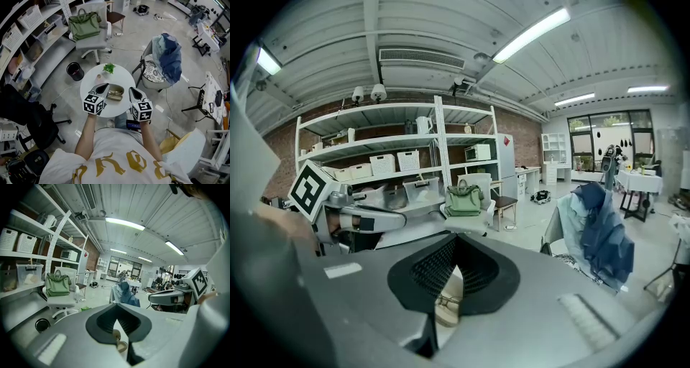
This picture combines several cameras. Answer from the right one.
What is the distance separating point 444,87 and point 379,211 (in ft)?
7.846

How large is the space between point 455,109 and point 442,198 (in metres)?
1.260

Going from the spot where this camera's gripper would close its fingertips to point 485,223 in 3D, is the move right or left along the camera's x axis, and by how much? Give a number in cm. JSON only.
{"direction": "right", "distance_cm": 26.6}

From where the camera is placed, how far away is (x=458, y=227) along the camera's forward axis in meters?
1.013

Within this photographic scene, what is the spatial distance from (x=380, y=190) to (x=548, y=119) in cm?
523.3

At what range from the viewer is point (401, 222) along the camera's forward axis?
0.535 feet

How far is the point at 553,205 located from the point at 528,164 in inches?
72.14

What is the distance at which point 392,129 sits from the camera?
5.054 ft

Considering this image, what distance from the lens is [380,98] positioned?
41.08 inches

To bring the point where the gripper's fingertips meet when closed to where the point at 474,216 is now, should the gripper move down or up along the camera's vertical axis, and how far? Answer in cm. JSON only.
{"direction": "down", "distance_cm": 33.6}

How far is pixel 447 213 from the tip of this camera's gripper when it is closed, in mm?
1145

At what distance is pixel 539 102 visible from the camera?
251.5 cm

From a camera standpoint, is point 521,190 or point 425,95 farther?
point 521,190

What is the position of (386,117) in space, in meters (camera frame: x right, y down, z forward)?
(-1.026, -0.916, 1.252)

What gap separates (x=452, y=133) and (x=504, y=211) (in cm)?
182.3

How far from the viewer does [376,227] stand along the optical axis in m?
0.132

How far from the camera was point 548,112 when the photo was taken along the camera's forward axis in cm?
301.3

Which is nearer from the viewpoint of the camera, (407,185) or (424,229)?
(407,185)

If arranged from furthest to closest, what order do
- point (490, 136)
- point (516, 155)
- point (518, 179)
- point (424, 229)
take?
1. point (516, 155)
2. point (518, 179)
3. point (490, 136)
4. point (424, 229)

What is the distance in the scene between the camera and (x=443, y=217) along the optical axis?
1.725m

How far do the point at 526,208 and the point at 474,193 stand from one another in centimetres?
140.7

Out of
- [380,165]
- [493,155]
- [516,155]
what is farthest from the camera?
[516,155]

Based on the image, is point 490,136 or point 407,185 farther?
point 490,136

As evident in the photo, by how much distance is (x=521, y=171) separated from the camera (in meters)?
2.204

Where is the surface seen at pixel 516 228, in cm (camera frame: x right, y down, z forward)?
(84.7, 70.0, 140.4)

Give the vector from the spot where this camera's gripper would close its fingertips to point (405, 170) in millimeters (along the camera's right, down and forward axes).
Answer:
(-605, -180, 1066)

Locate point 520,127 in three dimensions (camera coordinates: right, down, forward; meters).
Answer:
(1.981, -1.724, 2.976)
